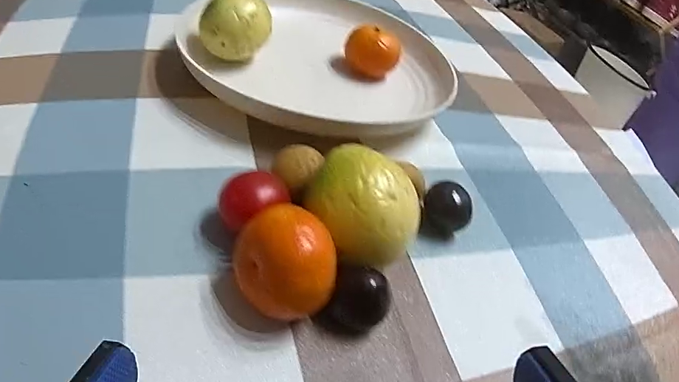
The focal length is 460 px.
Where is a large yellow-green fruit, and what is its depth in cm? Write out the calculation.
Location: (367, 203)
Edges: (329, 154), (402, 254)
Apparent size = sqrt((402 - 329)**2 + (254 - 154)**2) = 124 px
True size ~ 5.1 cm
Distance from the camera = focal length * true size / apparent size = 460 * 5.1 / 124 = 18.9 cm
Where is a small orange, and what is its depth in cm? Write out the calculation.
Location: (285, 256)
Edges: (267, 208), (303, 317)
Apparent size = sqrt((303 - 267)**2 + (317 - 208)**2) = 115 px
True size ~ 4.1 cm
Distance from the camera = focal length * true size / apparent size = 460 * 4.1 / 115 = 16.4 cm
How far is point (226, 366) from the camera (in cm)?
16.0
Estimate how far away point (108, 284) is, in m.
0.170
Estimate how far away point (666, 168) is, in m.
1.166
